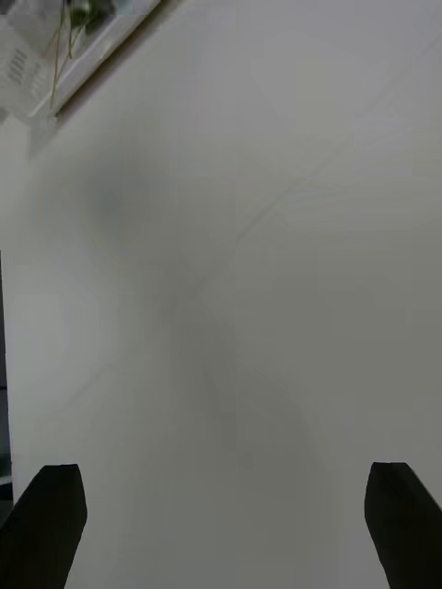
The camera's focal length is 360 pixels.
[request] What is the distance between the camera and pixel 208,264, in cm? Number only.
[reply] 30.3
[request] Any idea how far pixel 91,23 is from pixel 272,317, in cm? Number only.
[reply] 74.6
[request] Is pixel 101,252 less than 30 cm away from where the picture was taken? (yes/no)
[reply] no
